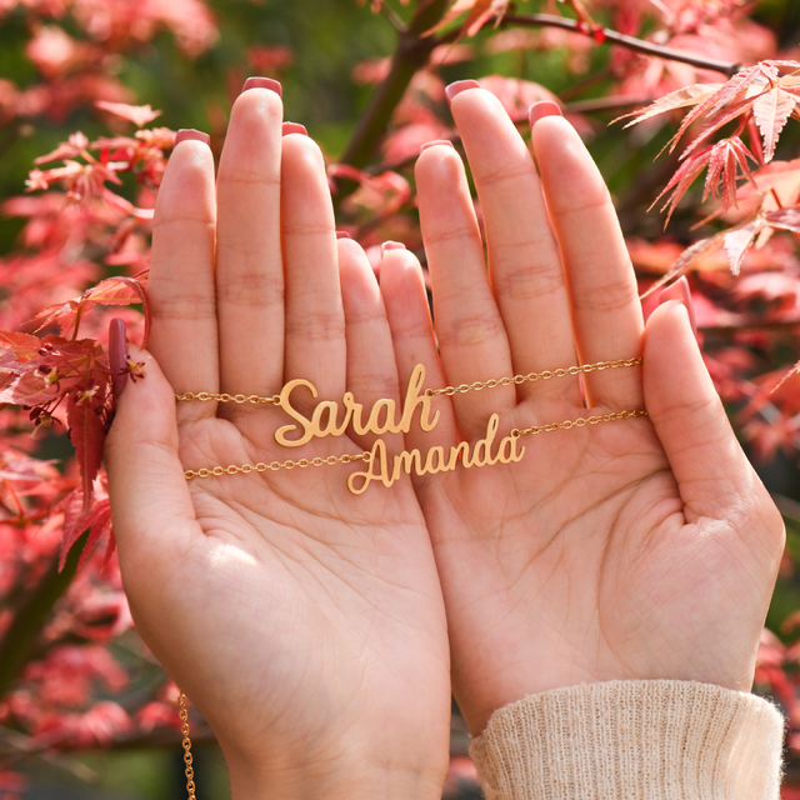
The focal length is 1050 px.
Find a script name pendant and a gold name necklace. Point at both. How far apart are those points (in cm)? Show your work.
Script name pendant: pixel (435, 459), depth ~ 28.0 cm
Gold name necklace: pixel (400, 421), depth ~ 27.4 cm
Offset in the image plane ~ 1.4 cm
Depth offset = 28.0 - 27.4 = 0.6 cm
Distance = sqrt(offset in the image plane**2 + depth offset**2) = sqrt(1.4**2 + 0.6**2) = 1.5 cm
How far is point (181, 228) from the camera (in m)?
0.250
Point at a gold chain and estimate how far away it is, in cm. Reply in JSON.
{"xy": [441, 390], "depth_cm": 27.9}
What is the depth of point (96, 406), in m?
0.241
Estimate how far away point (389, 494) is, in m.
0.276
